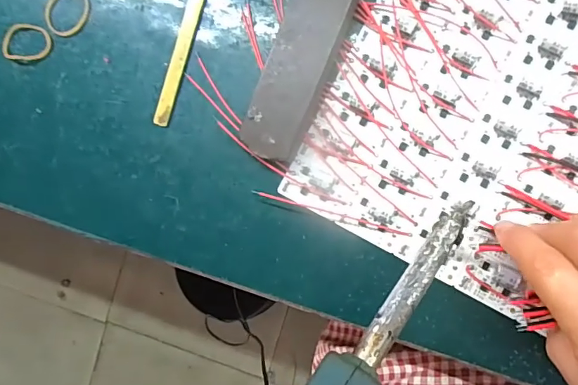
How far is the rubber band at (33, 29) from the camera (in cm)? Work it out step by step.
Edges: (1, 43), (53, 43)
True size ~ 3.4 cm
Size in the image = 53 - 1 = 52 px
Focal length ~ 460 px
Distance from the camera = focal length * true size / size in the image = 460 * 3.4 / 52 = 30.1 cm
